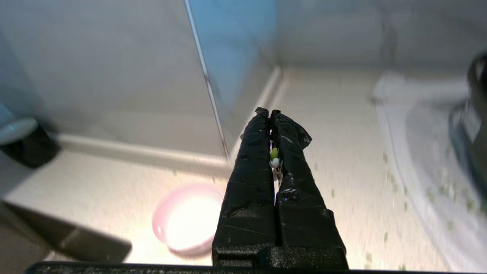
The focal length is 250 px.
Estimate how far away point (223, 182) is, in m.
0.48
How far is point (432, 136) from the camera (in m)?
0.48
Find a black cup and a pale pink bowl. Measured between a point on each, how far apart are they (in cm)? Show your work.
Black cup: at (27, 145), depth ~ 55.0 cm
Pale pink bowl: at (191, 193), depth ~ 43.4 cm
Offset across the image ~ 40.2 cm
Depth offset = 55.0 - 43.4 = 11.6 cm
Total distance = sqrt(offset across the image**2 + depth offset**2) = sqrt(40.2**2 + 11.6**2) = 41.8 cm
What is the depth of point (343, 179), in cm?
44.5
